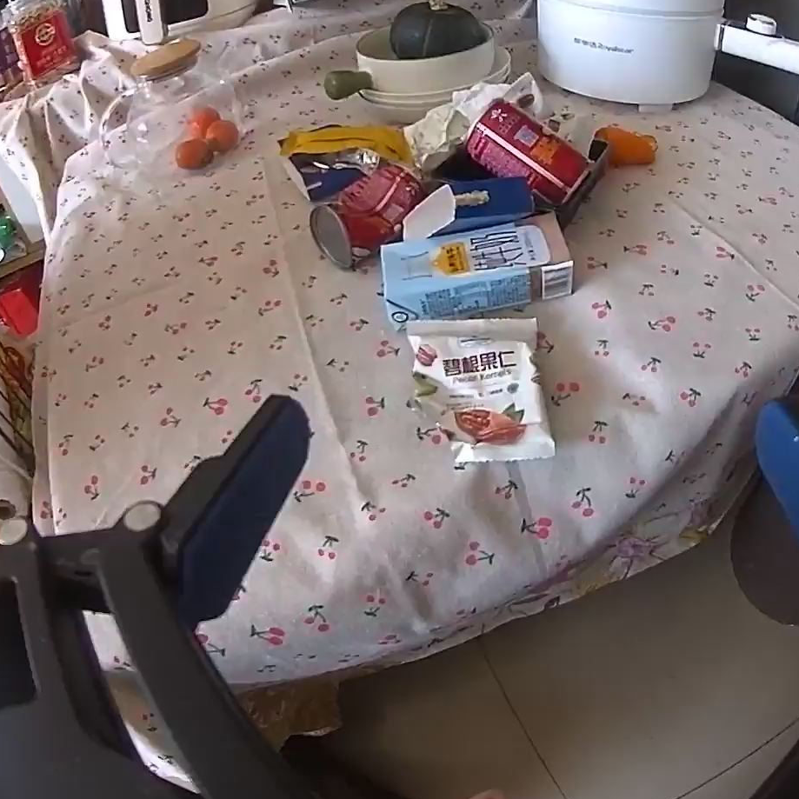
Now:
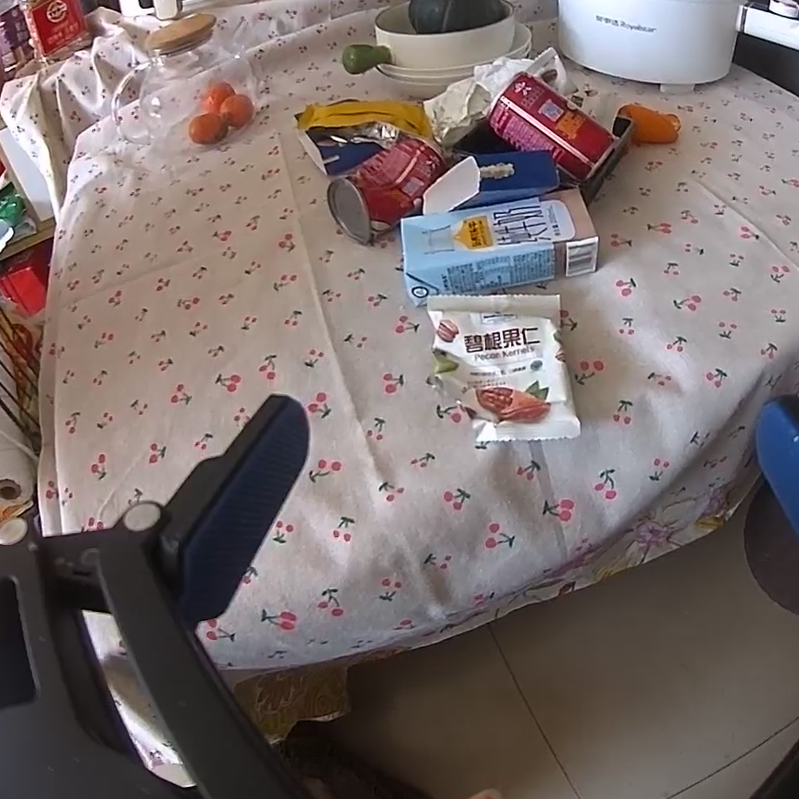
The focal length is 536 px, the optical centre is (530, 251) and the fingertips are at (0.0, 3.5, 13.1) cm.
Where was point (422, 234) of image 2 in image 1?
[400, 260]
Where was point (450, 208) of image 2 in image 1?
[429, 234]
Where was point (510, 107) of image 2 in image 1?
[487, 134]
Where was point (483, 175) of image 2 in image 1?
[459, 202]
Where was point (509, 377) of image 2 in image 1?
[487, 399]
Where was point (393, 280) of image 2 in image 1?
[374, 305]
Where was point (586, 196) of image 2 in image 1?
[562, 220]
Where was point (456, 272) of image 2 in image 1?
[434, 297]
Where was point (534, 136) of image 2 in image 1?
[510, 162]
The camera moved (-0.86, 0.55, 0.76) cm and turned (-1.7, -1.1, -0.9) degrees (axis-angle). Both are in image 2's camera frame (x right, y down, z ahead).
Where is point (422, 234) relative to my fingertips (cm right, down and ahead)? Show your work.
Same point in image 1: (400, 260)
Lens distortion: too large to triangulate
Depth ≈ 32.8 cm
Right of the camera = (x - centre x) × depth / focal length = (422 - 530) × 32.8 / 536 = -6.6 cm
Down from the camera = (y - centre y) × depth / focal length = (234 - 251) × 32.8 / 536 = -1.0 cm
Offset = (right, down, depth) - fingertips = (-6.6, -1.0, 32.8) - (0.0, 3.5, 13.1) = (-6.6, -4.5, 19.7) cm
Would the fingertips close on that exact spot? no
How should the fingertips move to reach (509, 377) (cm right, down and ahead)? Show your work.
Same point in image 1: (487, 399)
Lens distortion: too large to triangulate
Depth ≈ 28.5 cm
Right of the camera = (x - centre x) × depth / focal length = (509 - 530) × 28.5 / 536 = -1.1 cm
Down from the camera = (y - centre y) × depth / focal length = (377 - 251) × 28.5 / 536 = 6.7 cm
Offset = (right, down, depth) - fingertips = (-1.1, 6.7, 28.5) - (0.0, 3.5, 13.1) = (-1.1, 3.2, 15.4) cm
Would the fingertips close on that exact spot? no
